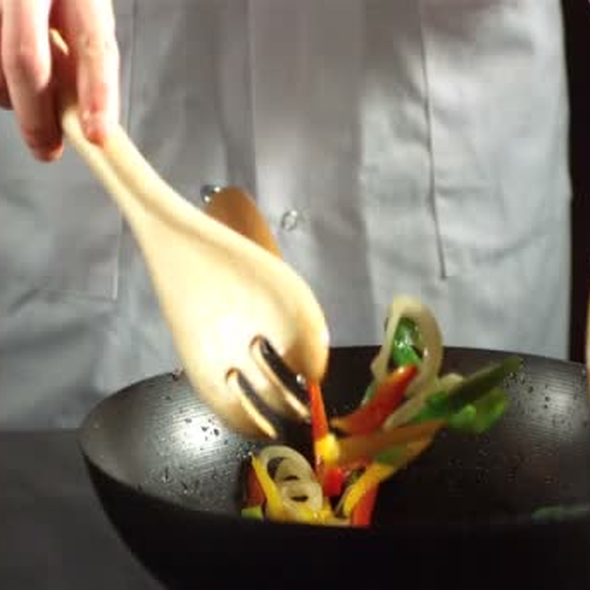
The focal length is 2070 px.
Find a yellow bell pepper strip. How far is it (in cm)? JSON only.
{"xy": [378, 442], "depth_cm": 115.4}
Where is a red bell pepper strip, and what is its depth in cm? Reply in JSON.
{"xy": [378, 404], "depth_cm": 117.3}
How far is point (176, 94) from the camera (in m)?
1.626
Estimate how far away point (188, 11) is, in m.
1.623
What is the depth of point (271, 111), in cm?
162.8
